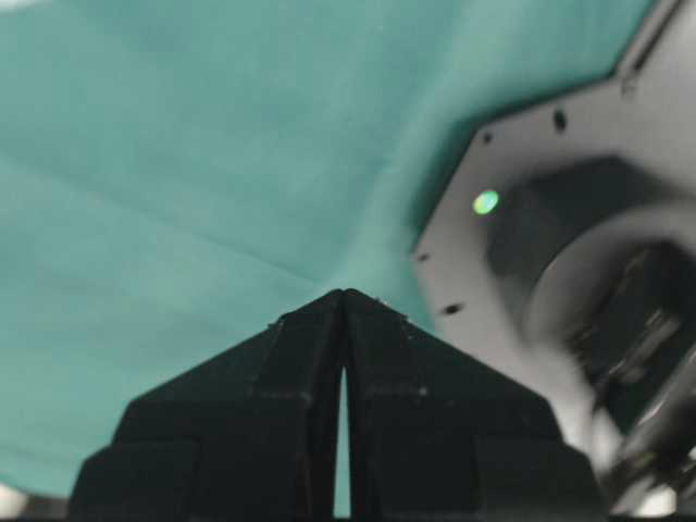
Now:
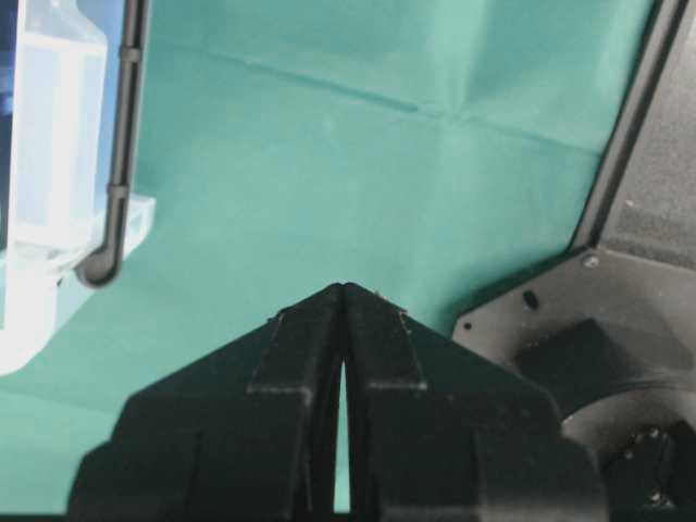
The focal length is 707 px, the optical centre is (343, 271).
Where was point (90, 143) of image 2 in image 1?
out of view
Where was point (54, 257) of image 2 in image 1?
out of view
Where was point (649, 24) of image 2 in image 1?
out of view
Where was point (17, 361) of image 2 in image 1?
out of view
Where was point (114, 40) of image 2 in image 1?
out of view
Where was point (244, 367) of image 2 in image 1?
on the gripper
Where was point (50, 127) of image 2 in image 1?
out of view
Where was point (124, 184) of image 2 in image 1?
out of view
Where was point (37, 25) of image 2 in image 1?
out of view
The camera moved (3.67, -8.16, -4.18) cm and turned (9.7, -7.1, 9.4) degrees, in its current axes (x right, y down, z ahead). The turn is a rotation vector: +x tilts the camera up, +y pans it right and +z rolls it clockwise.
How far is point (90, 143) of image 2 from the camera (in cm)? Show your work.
Match in image 1: out of view, so can't triangulate
Estimated depth ≈ 25.3 cm
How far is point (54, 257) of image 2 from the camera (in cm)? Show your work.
Match in image 1: out of view, so can't triangulate
Estimated depth ≈ 25.9 cm
